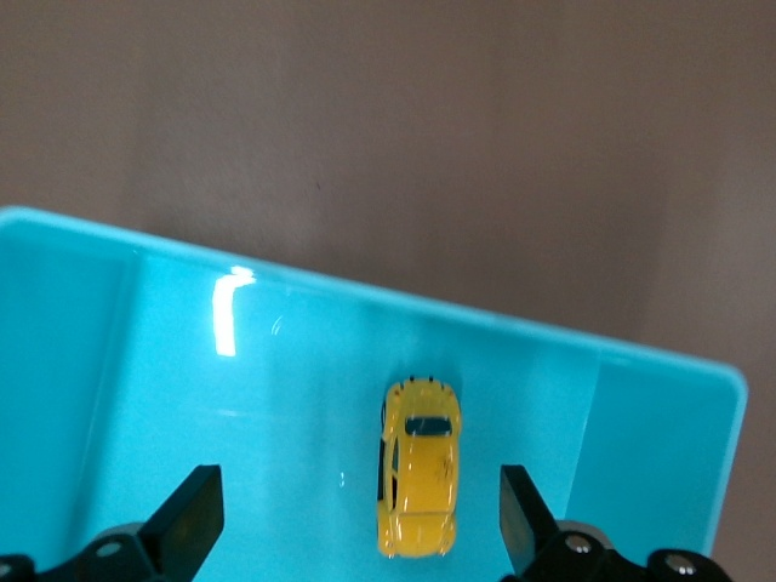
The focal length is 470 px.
- Moving the bin at 183,365 away from the photo's centre by pushing: which side is the pusher on, left or right?
= right
- Stitching this image onto the right end of a panorama, would the bin at 183,365 sit nearer the stitch line than the far edge?
= yes
